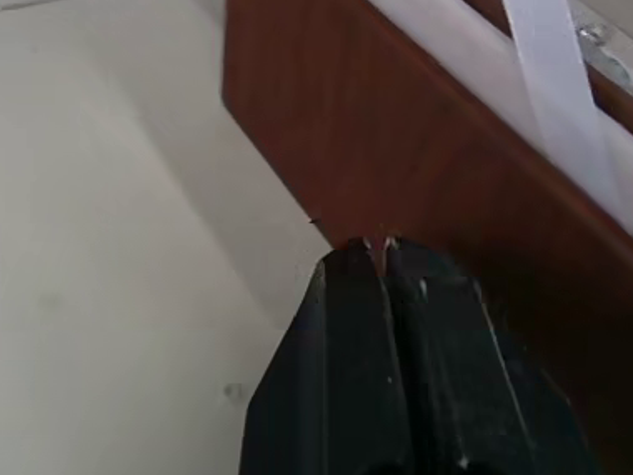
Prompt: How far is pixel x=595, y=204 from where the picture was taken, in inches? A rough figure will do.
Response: It's about 3 inches away.

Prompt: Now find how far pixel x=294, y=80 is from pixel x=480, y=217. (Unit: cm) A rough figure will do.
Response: 5 centimeters or so.

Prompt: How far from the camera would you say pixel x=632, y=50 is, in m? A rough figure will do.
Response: Estimated at 0.15 meters.

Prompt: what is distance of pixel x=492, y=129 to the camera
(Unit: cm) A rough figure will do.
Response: The depth is 9 centimeters.

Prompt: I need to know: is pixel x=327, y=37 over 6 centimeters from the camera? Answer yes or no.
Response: yes

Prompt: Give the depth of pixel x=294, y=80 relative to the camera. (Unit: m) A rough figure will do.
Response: Around 0.13 meters.

